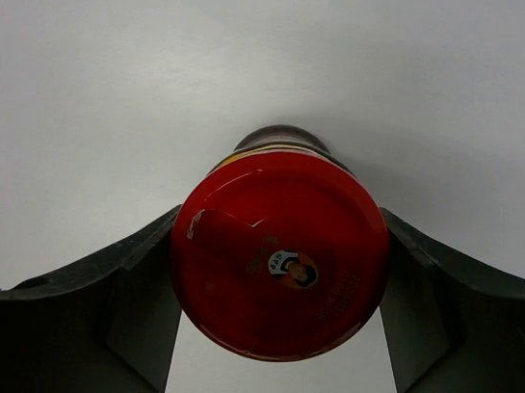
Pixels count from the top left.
**Question:** What's the range from the camera to the red-lidded jar?
**Answer:** About 4.2 inches.

**Question:** Quick check: width of the red-lidded jar?
**Answer:** About 2.5 inches.

